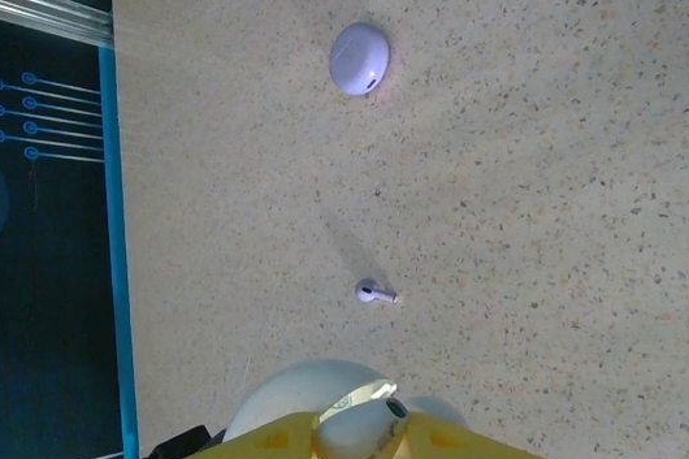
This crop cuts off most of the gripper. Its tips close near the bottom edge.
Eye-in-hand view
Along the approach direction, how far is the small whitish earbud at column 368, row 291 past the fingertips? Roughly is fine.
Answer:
Around 0.24 metres to go.
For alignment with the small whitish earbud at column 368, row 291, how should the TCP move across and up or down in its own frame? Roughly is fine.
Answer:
Go 0.01 metres to the right and 0.11 metres down.
